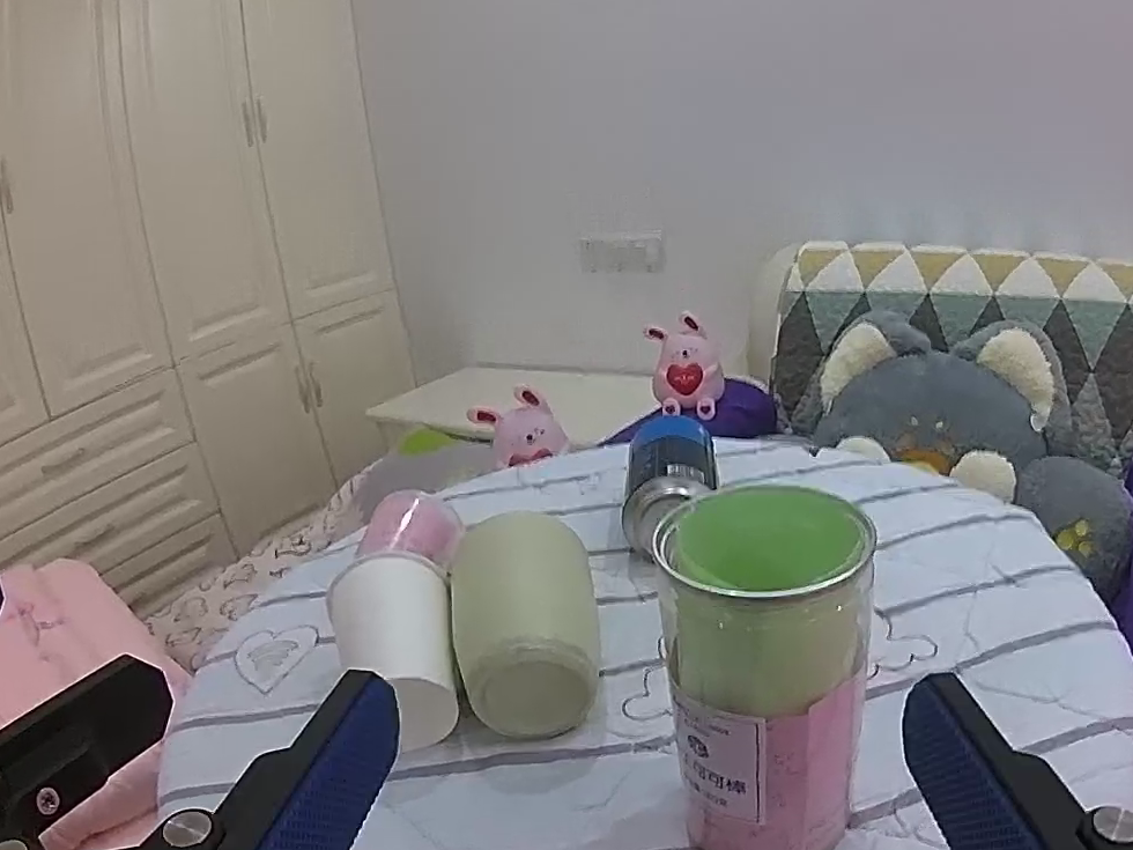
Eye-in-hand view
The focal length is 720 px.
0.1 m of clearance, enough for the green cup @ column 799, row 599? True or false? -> true
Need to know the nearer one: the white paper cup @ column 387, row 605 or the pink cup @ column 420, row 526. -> the white paper cup
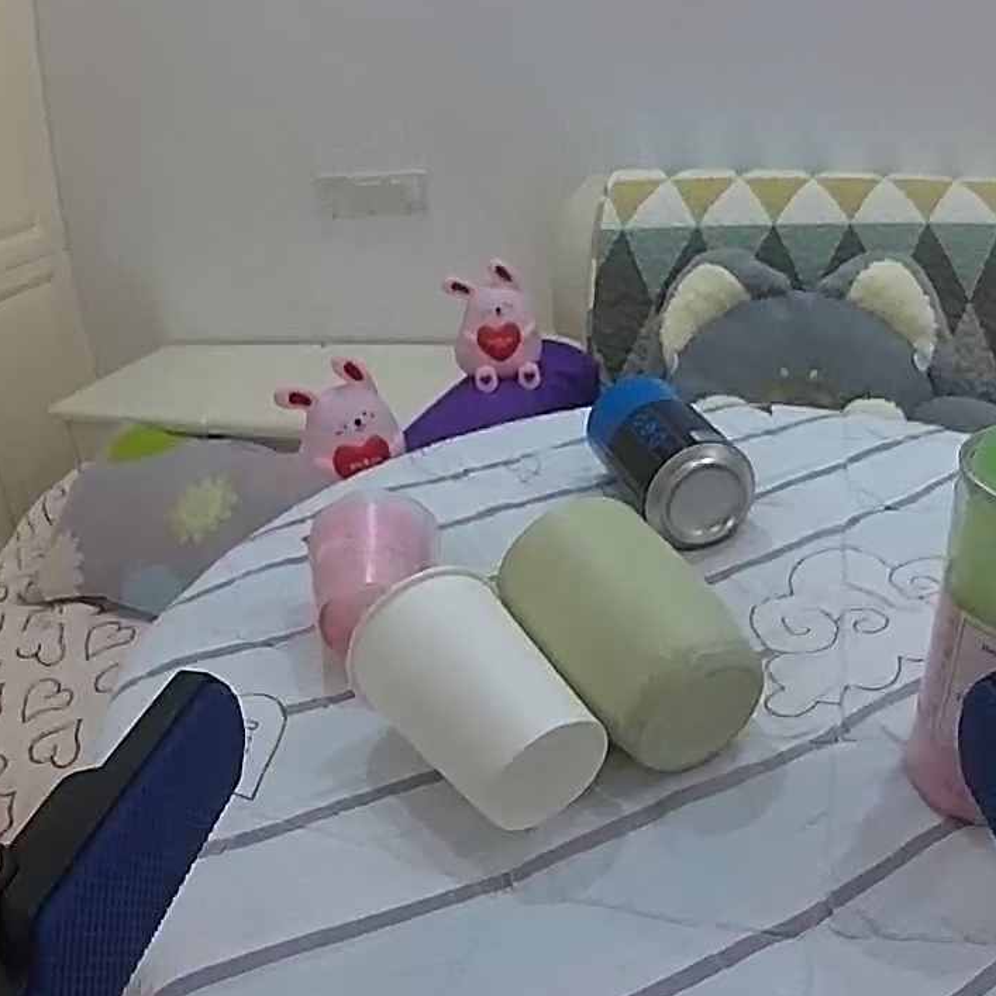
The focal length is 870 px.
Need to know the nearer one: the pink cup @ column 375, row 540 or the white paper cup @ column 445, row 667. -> the white paper cup
